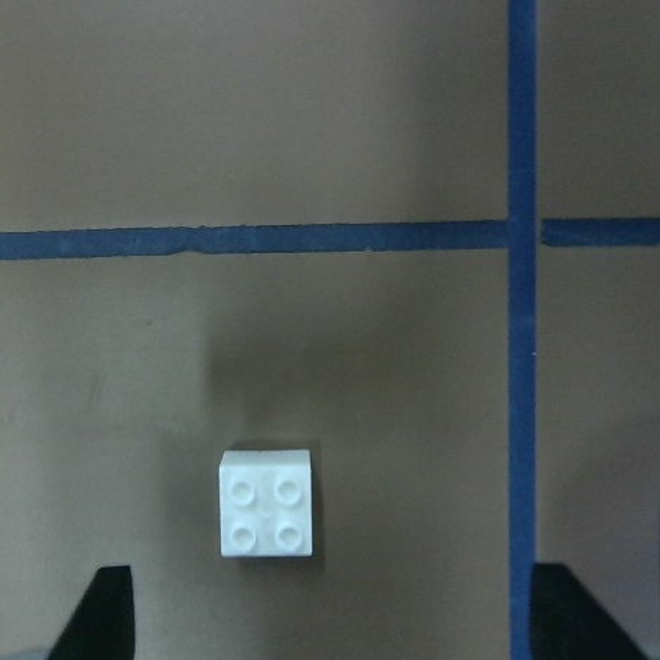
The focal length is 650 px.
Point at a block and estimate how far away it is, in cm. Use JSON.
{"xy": [263, 483], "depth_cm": 22.2}
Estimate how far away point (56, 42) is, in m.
0.227
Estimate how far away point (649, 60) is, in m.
0.223
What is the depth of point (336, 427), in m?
0.240
